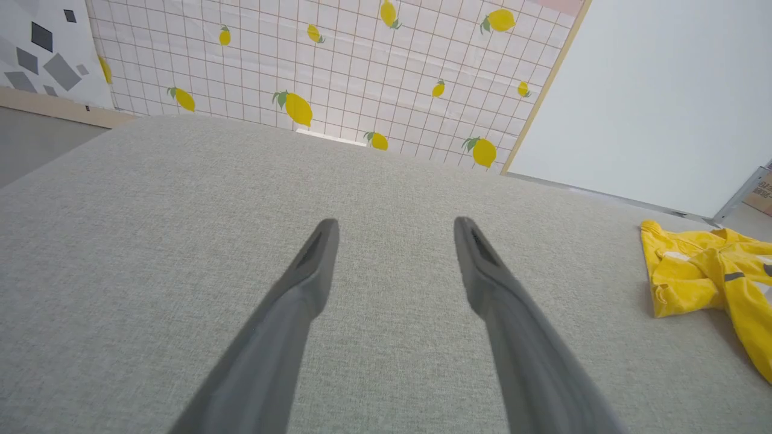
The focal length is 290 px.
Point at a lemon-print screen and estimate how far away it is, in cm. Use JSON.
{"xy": [338, 66], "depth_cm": 79.7}
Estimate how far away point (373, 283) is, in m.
0.213
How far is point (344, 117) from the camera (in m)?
0.881
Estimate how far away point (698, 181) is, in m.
1.174
